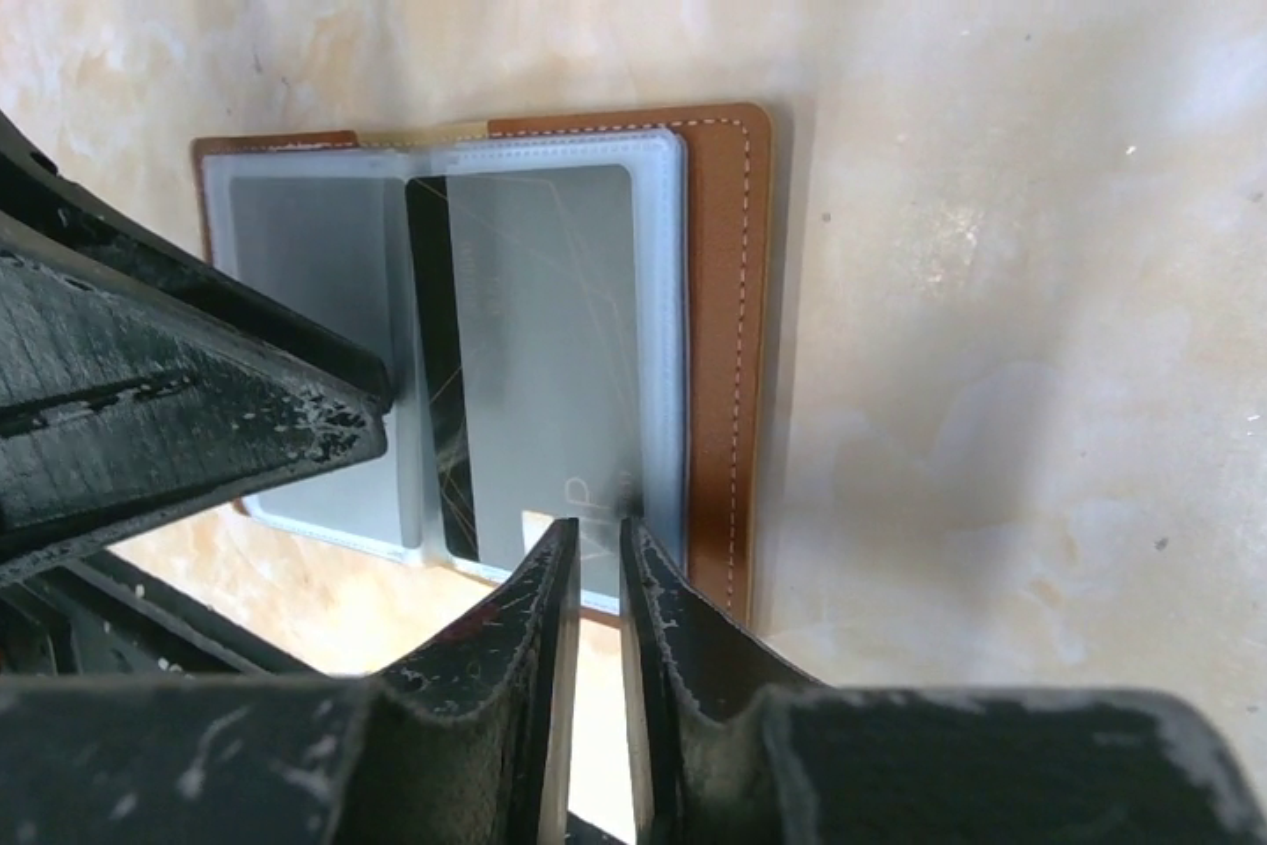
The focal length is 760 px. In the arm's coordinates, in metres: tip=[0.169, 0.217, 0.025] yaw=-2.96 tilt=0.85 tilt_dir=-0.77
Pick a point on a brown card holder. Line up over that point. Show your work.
Brown card holder: pixel (725, 131)
Going straight down, the gripper lands at: (609, 527)
Gap right in the picture ≈ 0.021 m
Gap up in the picture ≈ 0.072 m
Picture right, in the arm's axes = (cos(yaw), sin(yaw)) = (cos(-2.96), sin(-2.96)) = (-0.984, -0.181)
Picture up, in the arm's axes = (-sin(yaw), cos(yaw)) = (0.181, -0.984)
Move = gap right · picture right + gap up · picture up = 0.021 · (-0.984, -0.181) + 0.072 · (0.181, -0.984) = (-0.008, -0.075) m
Goal = tip + move = (0.169, 0.217) + (-0.008, -0.075) = (0.161, 0.142) m
Length of the move = √((-0.008)² + (-0.075)²) = 0.075 m
Lined up before moving (within 0.02 m)? 0.075 ≥ 0.02, so no
